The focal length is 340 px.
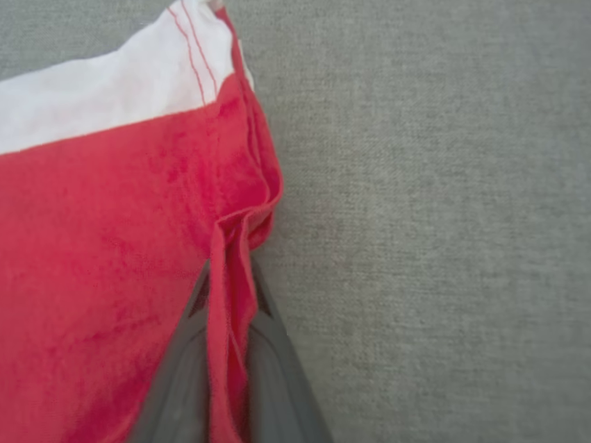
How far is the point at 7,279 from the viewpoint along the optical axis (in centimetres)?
8.7

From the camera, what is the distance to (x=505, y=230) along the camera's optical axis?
3.86 inches

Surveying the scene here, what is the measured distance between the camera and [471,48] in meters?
0.119

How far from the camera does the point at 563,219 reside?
10.0 centimetres

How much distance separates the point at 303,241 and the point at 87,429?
76 millimetres

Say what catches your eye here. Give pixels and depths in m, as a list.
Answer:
- red shorts (5, 271): 0.088 m

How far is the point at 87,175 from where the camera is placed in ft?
0.327

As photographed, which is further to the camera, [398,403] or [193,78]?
[193,78]

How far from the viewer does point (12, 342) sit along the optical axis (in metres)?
0.081

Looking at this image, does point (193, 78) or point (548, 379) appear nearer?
point (548, 379)

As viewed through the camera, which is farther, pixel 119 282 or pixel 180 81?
pixel 180 81

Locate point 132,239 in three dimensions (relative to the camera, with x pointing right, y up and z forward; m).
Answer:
(-0.047, -0.005, 0.093)

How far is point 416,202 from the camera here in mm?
100

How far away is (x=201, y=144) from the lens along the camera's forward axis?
10.3cm

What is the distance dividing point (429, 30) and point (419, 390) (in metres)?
0.111

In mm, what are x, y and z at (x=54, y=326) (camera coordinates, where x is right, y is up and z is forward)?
(-67, -29, 83)

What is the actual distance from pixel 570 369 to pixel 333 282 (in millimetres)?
60

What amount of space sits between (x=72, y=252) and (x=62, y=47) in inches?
3.45
